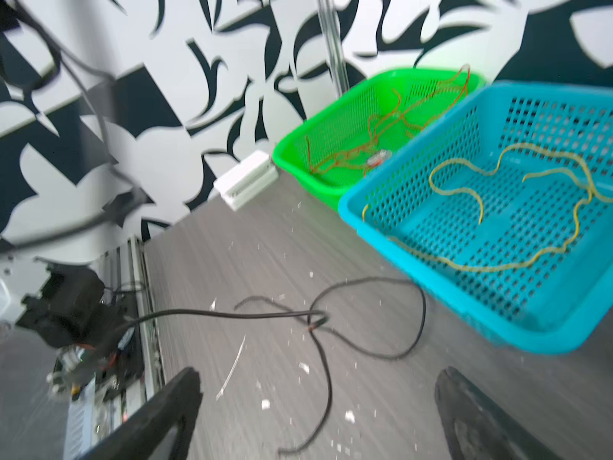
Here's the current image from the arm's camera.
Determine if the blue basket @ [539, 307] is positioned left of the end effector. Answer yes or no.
no
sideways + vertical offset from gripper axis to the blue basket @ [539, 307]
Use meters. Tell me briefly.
You'd move 0.236 metres to the right and 0.107 metres down.
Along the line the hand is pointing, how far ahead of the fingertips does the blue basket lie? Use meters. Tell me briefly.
Approx. 0.157 metres.
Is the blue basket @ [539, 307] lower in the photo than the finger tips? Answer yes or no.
No.
